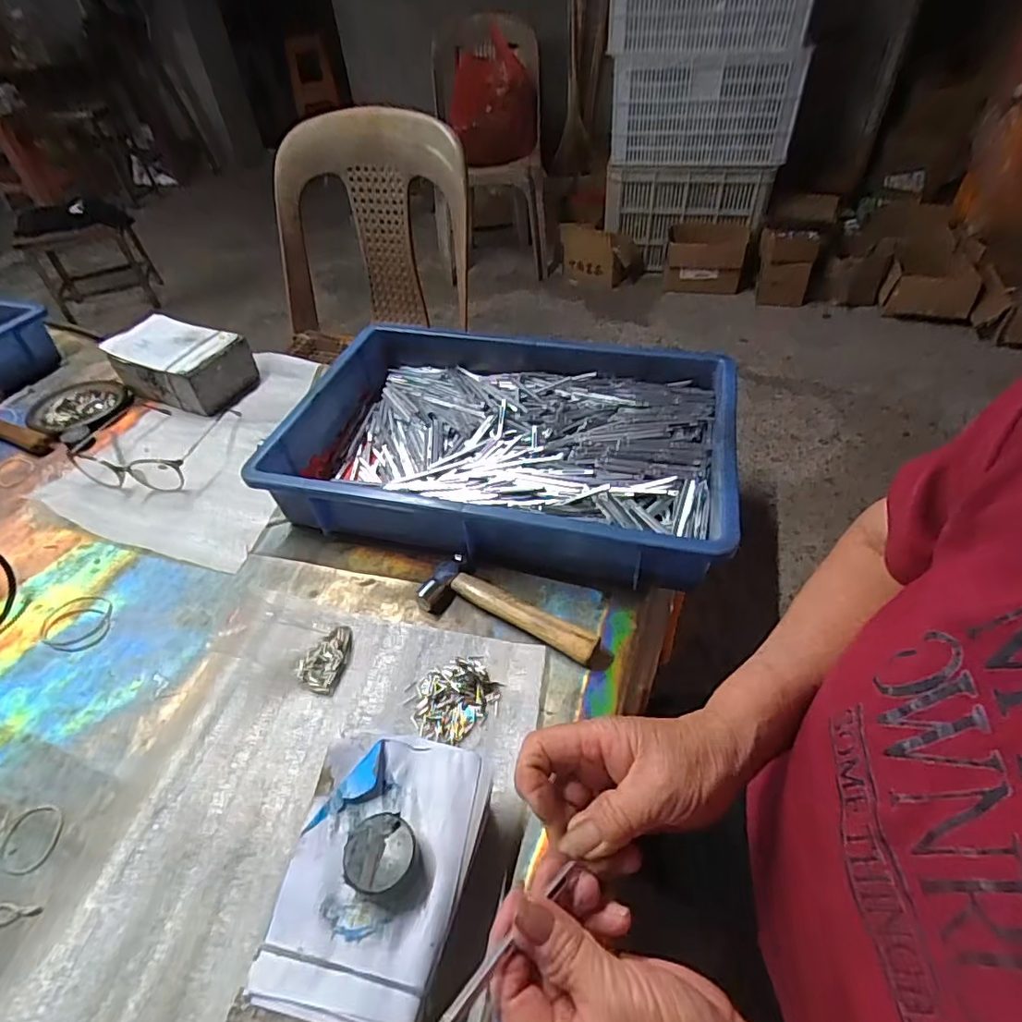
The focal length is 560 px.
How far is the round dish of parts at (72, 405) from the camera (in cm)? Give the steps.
Edges: (25, 417), (133, 397)
Physical size ≈ 14.0 cm
Size in the image = √((133 - 25)² + (417 - 397)²) = 110 px
Distance = focal length · physical size / size in the image = 560 · 14.0 / 110 = 71.3 cm
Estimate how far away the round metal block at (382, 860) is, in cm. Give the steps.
Edges: (383, 812), (383, 908)
Physical size ≈ 5.2 cm
Size in the image = 908 - 812 = 96 px
Distance = focal length · physical size / size in the image = 560 · 5.2 / 96 = 30.3 cm
